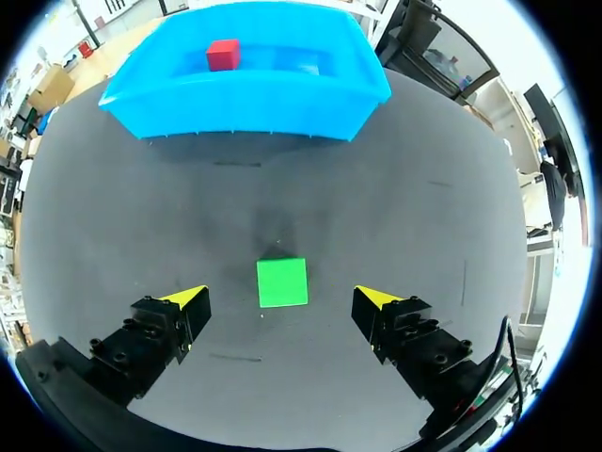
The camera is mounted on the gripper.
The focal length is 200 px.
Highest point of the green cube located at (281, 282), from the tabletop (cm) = 2.9
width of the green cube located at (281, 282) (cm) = 3.0
